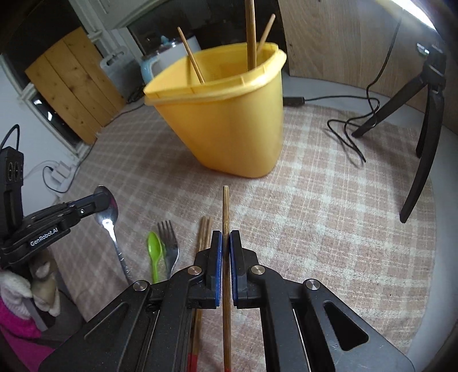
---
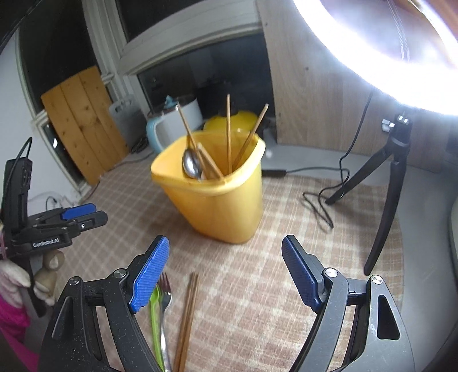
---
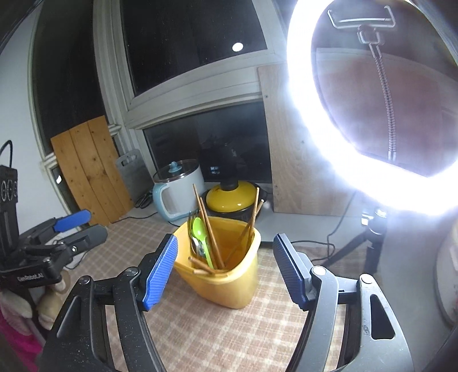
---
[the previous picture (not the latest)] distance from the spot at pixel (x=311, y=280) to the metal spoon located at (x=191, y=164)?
248 mm

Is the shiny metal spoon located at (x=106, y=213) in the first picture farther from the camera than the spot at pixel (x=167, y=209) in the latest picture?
no

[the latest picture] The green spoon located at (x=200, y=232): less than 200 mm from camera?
no

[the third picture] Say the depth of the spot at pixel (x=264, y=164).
590 mm

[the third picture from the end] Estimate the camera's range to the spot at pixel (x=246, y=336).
136 mm

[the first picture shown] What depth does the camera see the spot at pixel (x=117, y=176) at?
329 mm

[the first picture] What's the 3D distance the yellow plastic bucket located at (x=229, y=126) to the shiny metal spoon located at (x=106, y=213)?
173 mm

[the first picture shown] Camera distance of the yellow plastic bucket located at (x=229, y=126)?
147 mm

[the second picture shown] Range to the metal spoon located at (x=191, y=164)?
280 mm

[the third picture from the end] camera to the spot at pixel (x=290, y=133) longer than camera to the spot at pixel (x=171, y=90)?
yes

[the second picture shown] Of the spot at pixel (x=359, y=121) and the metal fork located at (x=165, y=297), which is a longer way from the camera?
the spot at pixel (x=359, y=121)

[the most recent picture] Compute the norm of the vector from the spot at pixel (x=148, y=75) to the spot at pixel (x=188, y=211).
557 mm

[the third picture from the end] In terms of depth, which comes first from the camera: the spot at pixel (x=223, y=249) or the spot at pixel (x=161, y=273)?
the spot at pixel (x=223, y=249)

